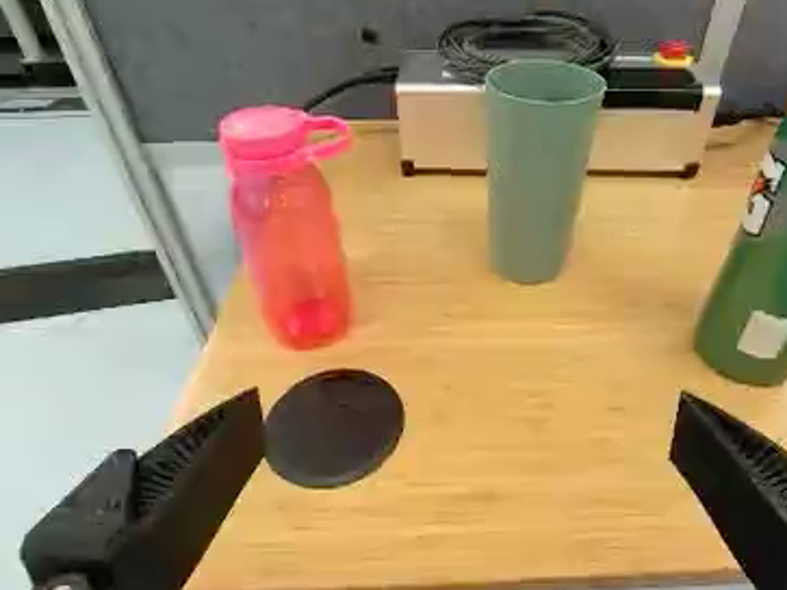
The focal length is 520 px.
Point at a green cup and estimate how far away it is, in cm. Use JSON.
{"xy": [530, 133], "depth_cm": 35.4}
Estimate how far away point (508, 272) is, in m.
0.45
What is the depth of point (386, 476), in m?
0.31
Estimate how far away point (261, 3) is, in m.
0.65
